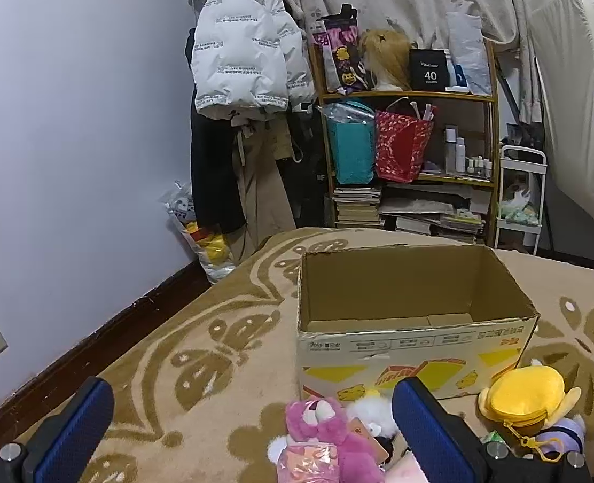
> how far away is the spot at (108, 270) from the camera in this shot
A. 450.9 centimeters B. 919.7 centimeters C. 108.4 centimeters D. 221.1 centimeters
C
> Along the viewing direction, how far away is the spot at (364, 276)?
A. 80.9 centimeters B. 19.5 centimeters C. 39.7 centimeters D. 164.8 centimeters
C
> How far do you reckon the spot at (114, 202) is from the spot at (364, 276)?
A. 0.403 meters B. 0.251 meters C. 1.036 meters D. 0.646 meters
C
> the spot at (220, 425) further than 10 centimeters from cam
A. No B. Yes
B
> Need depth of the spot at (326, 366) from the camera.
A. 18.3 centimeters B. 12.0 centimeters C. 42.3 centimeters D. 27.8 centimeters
D
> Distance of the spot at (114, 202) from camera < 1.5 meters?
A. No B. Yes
B
